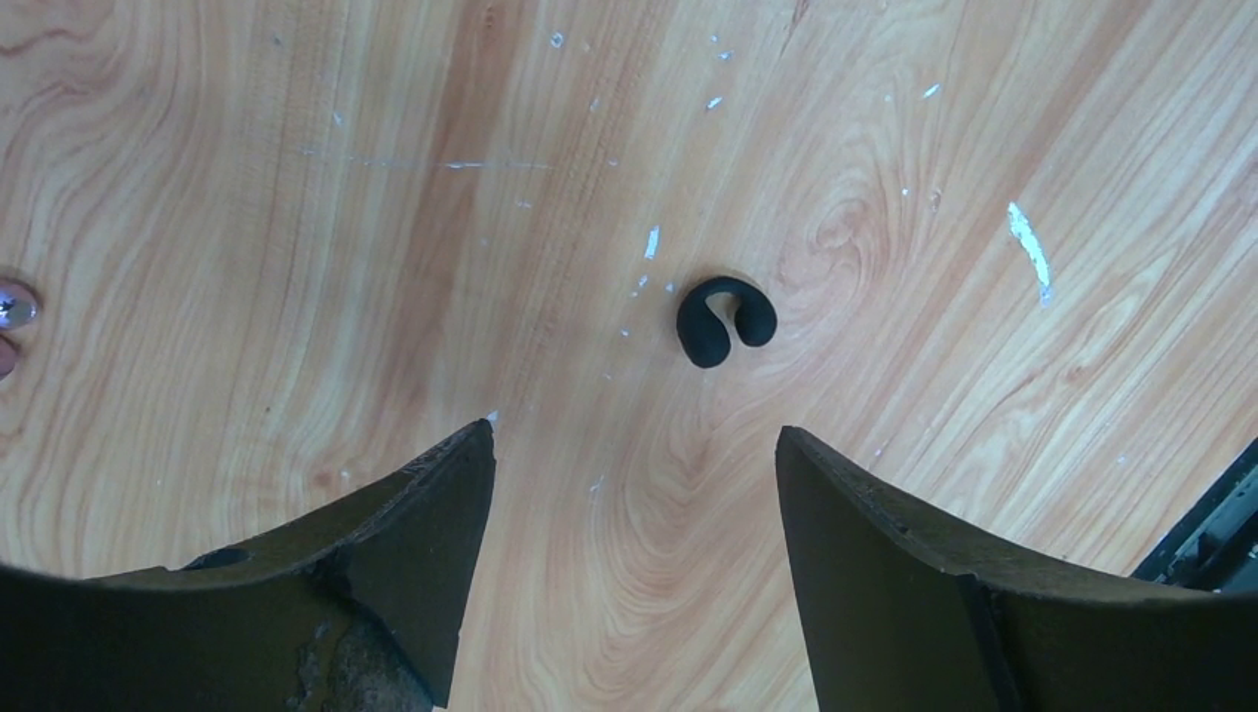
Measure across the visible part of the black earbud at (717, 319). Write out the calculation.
Real size ≈ 2.6 cm
Endpoints: (679, 336), (767, 298)
Size in pixels = √((767 − 679)² + (336 − 298)²) = 96 px
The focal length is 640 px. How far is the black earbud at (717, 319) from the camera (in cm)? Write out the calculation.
Distance = focal length × real size / size in pixels = 640 × 2.6 / 96 = 17.3 cm
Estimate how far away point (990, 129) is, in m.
0.164
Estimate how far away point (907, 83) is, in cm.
15.8
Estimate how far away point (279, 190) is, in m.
0.161
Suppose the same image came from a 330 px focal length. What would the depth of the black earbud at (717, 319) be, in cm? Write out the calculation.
Distance = focal length × real size / size in pixels = 330 × 2.6 / 96 = 8.9 cm
